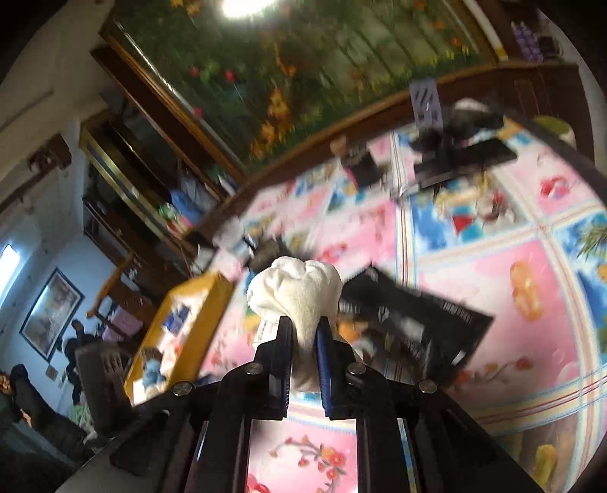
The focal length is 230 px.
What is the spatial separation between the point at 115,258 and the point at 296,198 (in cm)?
492.1

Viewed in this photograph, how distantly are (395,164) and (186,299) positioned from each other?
561 millimetres

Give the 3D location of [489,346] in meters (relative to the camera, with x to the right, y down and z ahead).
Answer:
(0.135, 0.060, 0.116)

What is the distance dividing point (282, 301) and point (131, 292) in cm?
131.4

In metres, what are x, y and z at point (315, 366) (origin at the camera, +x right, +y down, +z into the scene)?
(0.008, 0.053, 0.109)

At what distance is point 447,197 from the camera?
0.792ft

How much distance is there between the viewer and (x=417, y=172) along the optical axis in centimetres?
30.9

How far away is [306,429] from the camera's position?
16.2 cm

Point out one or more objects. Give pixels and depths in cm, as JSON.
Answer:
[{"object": "white cloth", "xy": [300, 292], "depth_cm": 12.0}]

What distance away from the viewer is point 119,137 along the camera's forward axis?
1.704 m

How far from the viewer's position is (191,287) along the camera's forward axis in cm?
50.2

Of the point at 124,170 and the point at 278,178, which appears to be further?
the point at 124,170

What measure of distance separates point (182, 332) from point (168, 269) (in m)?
3.607

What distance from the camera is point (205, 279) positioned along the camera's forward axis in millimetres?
465

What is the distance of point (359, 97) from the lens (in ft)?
3.376

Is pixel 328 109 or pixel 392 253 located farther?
pixel 328 109

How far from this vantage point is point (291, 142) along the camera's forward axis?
1.338 metres

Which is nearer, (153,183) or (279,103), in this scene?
(279,103)
